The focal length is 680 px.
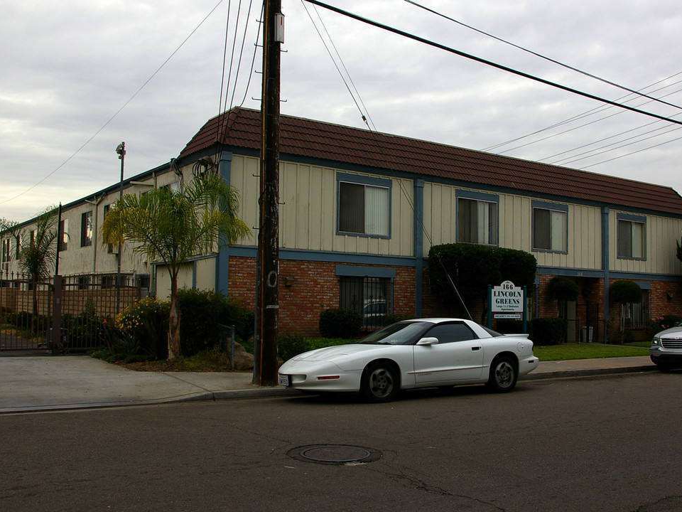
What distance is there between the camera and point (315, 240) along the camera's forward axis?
18.7 metres

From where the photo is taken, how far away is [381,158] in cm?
2008

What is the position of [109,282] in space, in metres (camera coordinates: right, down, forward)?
(-8.21, 0.94, 24.44)

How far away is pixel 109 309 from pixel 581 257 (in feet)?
53.9

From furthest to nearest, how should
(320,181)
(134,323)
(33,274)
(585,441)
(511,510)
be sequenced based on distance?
(33,274), (320,181), (134,323), (585,441), (511,510)

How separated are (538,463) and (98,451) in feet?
14.5

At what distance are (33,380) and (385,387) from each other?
6.28m

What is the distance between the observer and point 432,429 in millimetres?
8402

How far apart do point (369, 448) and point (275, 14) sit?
27.1 ft

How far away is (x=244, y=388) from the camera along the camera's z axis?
11.7 metres

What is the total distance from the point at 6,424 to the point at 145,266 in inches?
504

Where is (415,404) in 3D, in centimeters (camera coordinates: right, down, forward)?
(116, 230, 1058)

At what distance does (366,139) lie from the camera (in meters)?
20.2

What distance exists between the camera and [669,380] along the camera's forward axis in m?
14.2

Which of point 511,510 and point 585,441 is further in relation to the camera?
point 585,441

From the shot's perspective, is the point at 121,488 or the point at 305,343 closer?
the point at 121,488

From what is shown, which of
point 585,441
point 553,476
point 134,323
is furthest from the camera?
point 134,323

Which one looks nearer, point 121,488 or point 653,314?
point 121,488

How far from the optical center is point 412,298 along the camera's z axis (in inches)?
805

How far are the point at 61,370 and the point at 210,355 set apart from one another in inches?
115

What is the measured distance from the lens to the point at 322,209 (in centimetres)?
1887

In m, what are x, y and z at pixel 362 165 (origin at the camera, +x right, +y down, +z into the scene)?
(0.62, -2.58, 19.47)

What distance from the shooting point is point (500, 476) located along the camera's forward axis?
6166 mm
